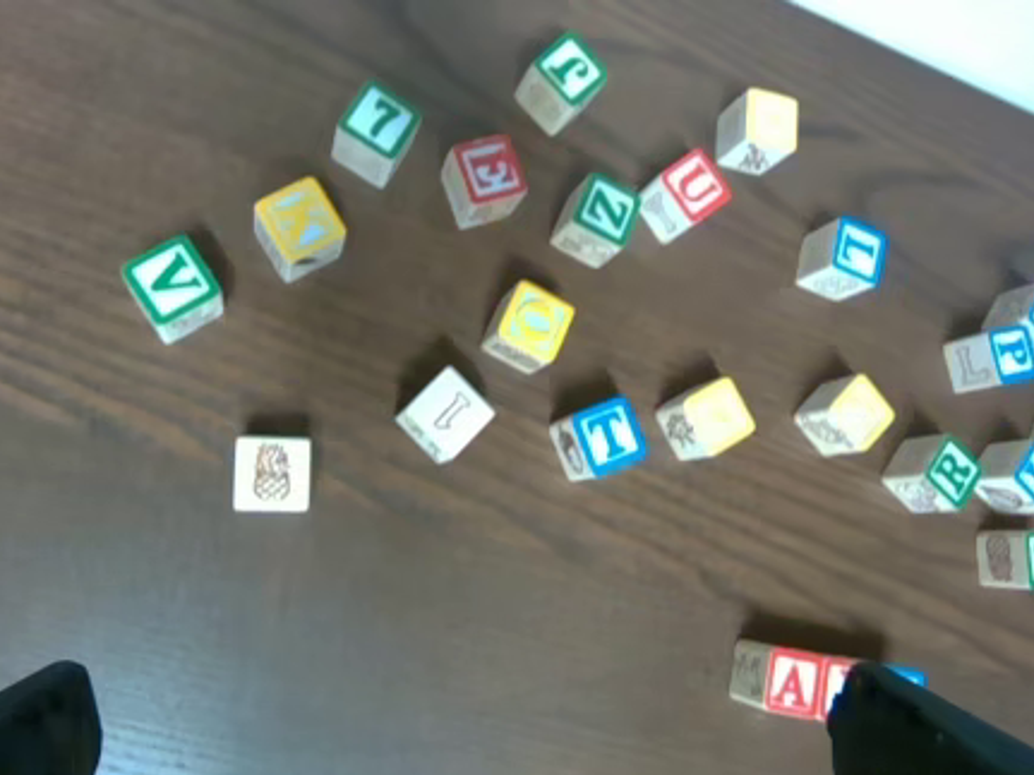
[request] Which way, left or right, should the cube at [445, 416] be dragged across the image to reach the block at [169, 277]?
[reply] left
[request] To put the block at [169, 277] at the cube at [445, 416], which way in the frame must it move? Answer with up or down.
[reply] down
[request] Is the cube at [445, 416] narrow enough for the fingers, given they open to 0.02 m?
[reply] nope
